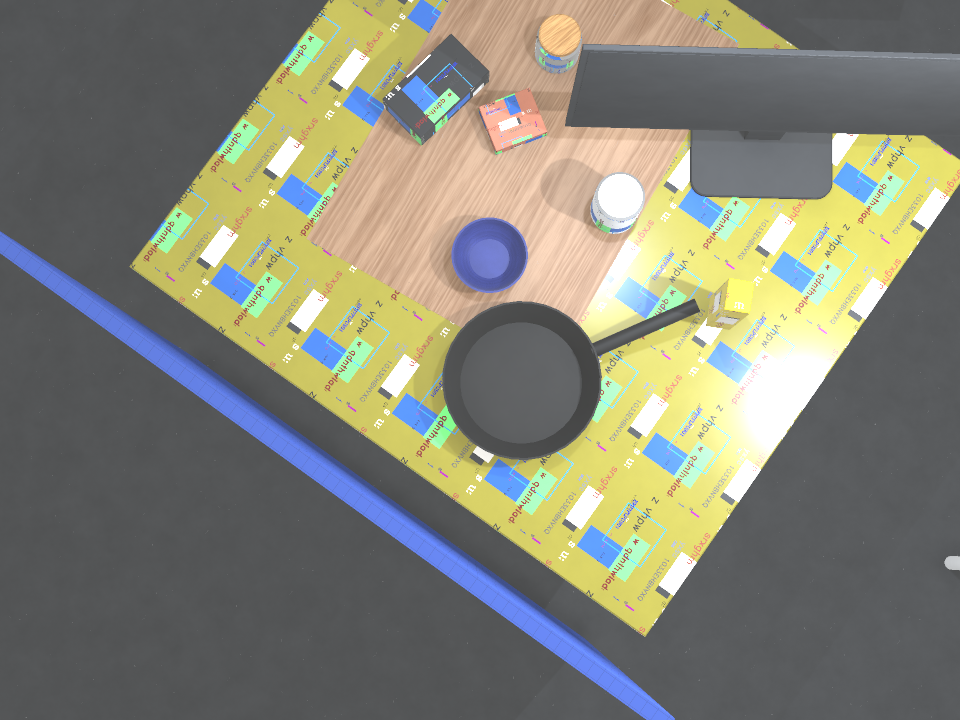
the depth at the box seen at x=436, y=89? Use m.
2.46 metres.

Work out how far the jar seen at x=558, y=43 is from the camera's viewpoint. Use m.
2.43 metres.

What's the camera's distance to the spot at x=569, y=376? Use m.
2.47 metres.

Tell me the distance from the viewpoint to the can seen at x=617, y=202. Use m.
2.39 metres.

